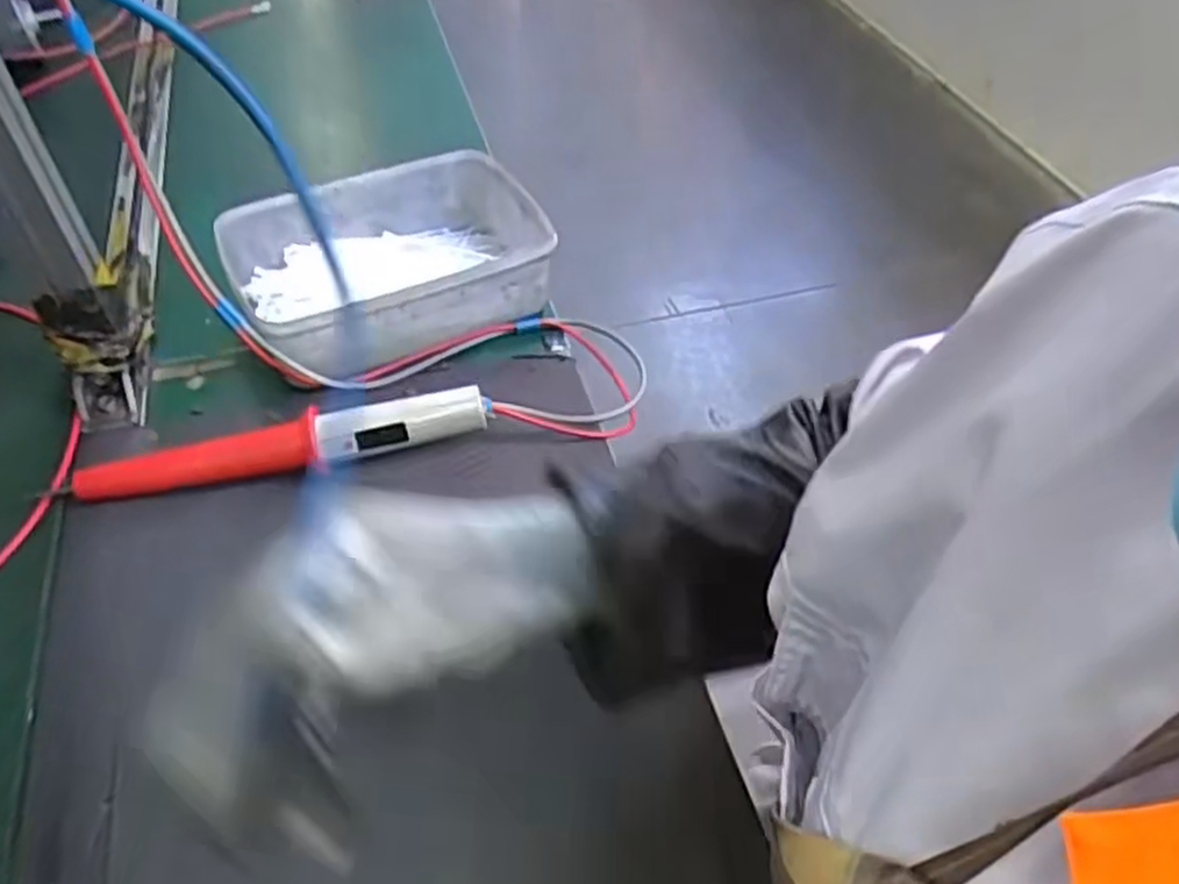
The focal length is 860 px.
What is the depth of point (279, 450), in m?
0.53
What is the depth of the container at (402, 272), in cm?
65.7
